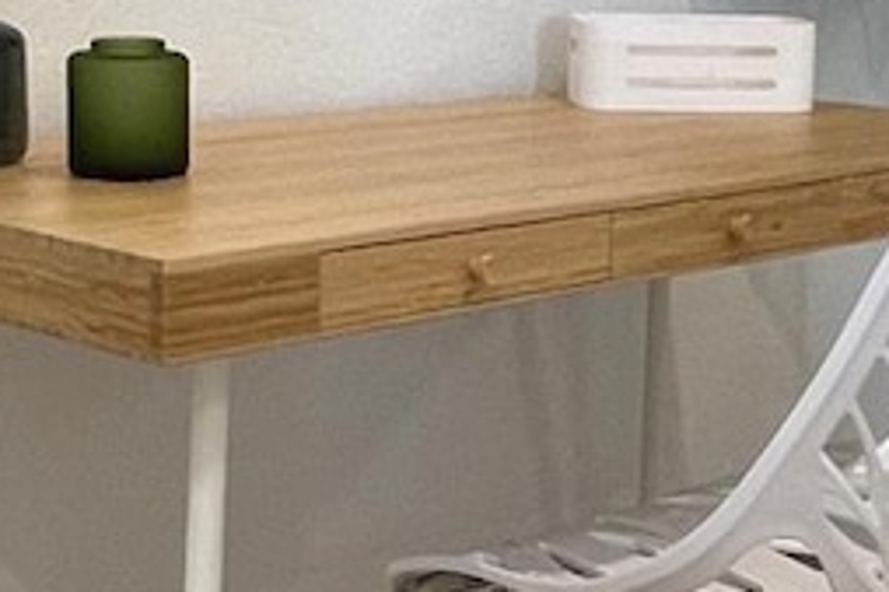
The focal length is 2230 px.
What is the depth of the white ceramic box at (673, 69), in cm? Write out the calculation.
Edges: (562, 63), (815, 67)
Physical size ≈ 22.7 cm
Size in the image = √((815 - 562)² + (67 - 63)²) = 253 px
Distance = focal length × physical size / size in the image = 2230 × 22.7 / 253 = 200.1 cm
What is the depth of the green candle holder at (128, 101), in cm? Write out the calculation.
Edges: (127, 36), (128, 185)
Physical size ≈ 9.8 cm
Size in the image = √((128 - 127)² + (185 - 36)²) = 149 px
Distance = focal length × physical size / size in the image = 2230 × 9.8 / 149 = 146.7 cm
